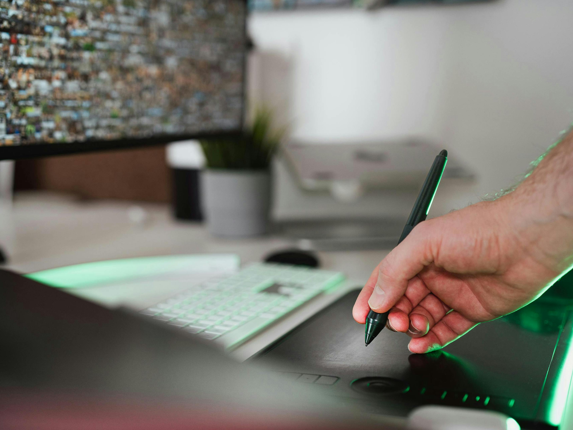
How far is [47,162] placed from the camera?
1293 mm

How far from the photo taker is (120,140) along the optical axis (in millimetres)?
604

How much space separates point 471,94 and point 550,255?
0.74 m

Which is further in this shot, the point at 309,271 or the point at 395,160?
the point at 395,160

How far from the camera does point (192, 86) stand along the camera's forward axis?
29.1 inches

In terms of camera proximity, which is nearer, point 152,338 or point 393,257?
point 152,338

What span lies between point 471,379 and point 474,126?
2.52ft

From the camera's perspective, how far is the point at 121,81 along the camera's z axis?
60cm

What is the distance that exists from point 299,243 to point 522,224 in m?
0.53

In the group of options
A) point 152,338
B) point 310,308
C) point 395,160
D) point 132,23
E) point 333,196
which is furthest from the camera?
point 333,196

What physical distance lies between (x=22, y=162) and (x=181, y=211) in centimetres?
53

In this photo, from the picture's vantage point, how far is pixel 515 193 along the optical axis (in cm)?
33

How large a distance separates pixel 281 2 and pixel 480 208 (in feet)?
2.81

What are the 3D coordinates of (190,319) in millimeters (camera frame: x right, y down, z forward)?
(-84, 91, 443)

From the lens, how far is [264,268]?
63cm

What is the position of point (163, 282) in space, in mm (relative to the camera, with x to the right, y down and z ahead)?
(-152, 83, 626)

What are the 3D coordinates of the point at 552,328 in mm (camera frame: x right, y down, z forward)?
(226, 97, 433)

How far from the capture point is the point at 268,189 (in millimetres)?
901

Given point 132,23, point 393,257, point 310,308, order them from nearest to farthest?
point 393,257 < point 310,308 < point 132,23

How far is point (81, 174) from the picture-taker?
4.10 feet

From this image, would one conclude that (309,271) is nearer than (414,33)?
Yes

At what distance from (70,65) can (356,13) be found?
0.67 metres

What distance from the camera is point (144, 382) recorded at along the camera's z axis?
7.9 inches
